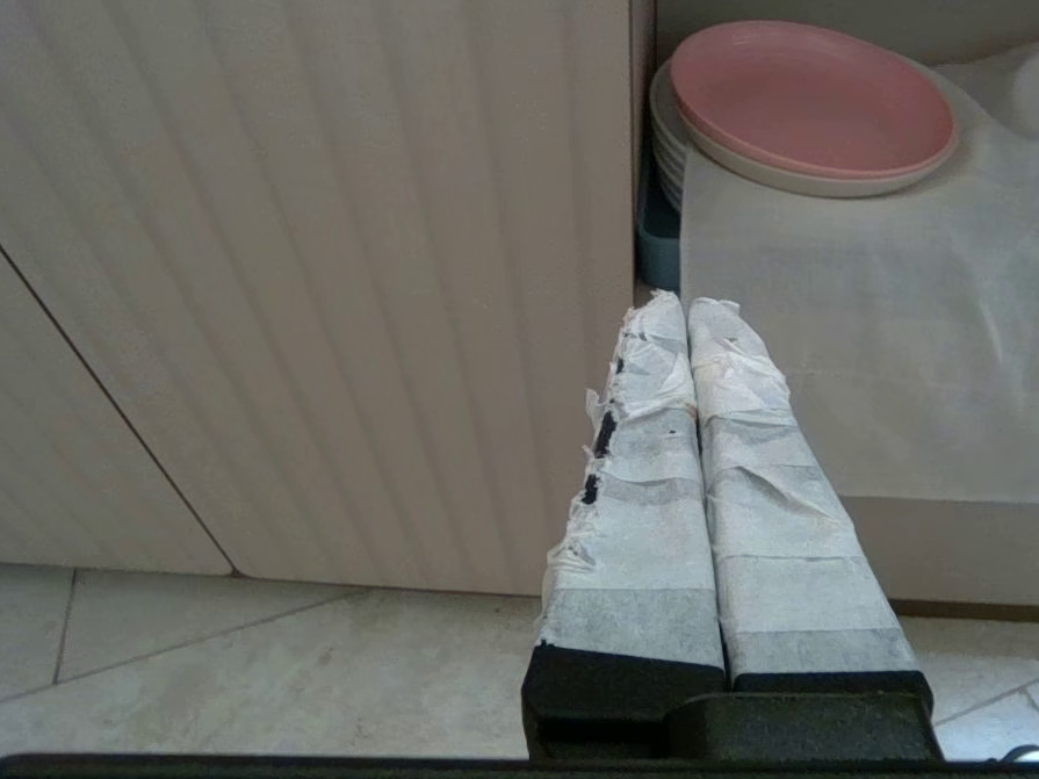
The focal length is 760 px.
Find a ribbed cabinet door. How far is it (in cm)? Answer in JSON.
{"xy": [260, 235], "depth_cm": 43.9}
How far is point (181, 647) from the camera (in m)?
0.715
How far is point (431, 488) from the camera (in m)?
0.603
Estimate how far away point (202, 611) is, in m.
0.739
